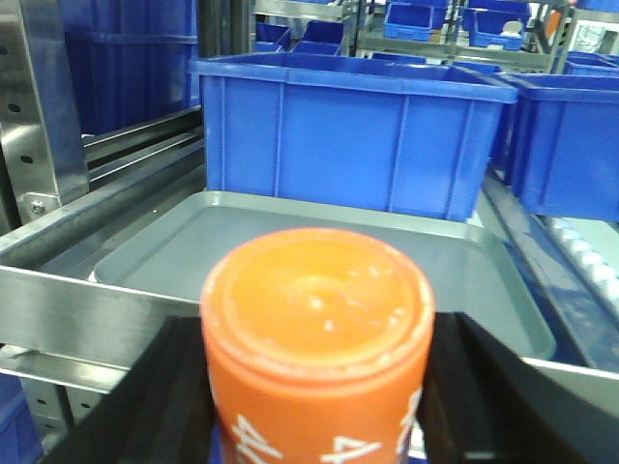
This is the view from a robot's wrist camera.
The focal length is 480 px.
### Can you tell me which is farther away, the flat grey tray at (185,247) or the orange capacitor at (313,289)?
The flat grey tray

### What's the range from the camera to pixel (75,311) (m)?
0.362m

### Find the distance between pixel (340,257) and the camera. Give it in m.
0.105m

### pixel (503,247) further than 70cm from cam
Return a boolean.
False

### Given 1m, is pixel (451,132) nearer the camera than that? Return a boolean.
True

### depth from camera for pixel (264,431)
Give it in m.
0.086m

